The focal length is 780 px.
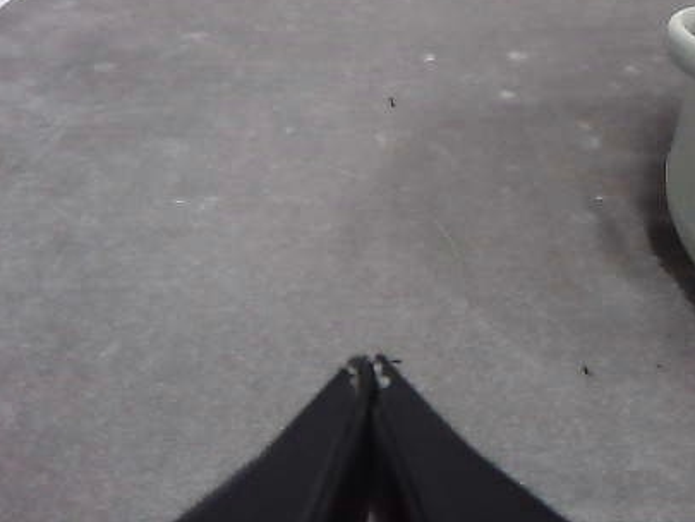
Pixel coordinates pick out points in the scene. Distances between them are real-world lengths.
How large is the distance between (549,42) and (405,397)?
0.532m

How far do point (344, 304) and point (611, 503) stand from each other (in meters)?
0.133

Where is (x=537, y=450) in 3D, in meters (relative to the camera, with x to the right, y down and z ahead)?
(0.064, 0.064, 0.266)

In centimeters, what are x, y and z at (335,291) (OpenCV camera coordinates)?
(-0.5, 1.3, 34.0)

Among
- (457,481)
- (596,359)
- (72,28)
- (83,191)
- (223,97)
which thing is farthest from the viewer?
(72,28)

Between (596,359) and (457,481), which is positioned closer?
(457,481)

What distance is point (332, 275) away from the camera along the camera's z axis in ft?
1.147

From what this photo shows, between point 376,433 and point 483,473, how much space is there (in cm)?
2.0

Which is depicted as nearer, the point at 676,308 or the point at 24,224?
the point at 676,308

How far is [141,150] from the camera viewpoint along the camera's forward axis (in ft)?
1.484

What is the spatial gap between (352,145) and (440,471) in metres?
0.373

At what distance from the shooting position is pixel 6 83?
0.542m

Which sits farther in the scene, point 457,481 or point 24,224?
point 24,224

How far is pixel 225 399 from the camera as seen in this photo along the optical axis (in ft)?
0.949

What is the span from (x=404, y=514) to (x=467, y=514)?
0.033ft

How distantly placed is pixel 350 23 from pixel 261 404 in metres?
0.429

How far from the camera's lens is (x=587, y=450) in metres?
0.265

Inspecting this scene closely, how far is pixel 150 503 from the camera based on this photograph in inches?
9.98

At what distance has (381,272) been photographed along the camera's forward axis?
35.0cm

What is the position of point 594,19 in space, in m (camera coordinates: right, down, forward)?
(0.203, -0.198, 0.628)

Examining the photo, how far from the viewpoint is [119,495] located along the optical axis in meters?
0.256

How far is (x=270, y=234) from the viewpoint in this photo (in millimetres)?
377

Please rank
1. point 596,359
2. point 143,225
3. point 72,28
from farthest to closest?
point 72,28, point 143,225, point 596,359
